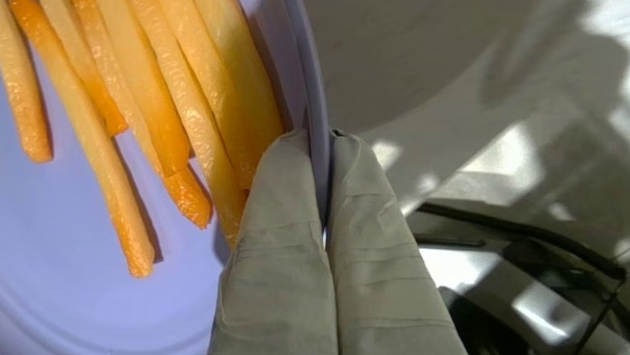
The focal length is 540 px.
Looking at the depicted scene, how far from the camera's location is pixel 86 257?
177mm

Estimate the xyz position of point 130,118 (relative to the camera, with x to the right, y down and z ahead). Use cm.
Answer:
(-5.3, -1.7, 14.8)

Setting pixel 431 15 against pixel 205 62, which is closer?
pixel 205 62

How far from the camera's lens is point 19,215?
0.603ft

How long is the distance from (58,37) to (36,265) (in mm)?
83

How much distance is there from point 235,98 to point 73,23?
58mm

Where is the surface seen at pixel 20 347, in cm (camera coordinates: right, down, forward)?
(-10.6, 6.1, 18.2)

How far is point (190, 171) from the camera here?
0.147m

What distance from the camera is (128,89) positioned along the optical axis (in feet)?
0.482

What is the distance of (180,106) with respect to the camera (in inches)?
5.48

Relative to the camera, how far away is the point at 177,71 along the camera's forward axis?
0.138m

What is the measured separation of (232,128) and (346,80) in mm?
125

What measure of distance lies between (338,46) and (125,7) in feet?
0.417

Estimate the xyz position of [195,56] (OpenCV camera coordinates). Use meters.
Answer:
(-0.031, -0.031, 0.135)

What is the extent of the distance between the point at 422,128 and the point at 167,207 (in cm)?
13.4

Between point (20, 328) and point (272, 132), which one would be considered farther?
point (20, 328)

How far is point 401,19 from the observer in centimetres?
23.7

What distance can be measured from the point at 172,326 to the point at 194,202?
0.154ft

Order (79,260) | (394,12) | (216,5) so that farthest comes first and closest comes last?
1. (394,12)
2. (79,260)
3. (216,5)

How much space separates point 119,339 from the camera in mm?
175

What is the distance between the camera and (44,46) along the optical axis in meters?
0.155

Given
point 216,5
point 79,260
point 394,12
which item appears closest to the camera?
point 216,5

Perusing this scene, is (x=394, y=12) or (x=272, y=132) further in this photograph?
(x=394, y=12)
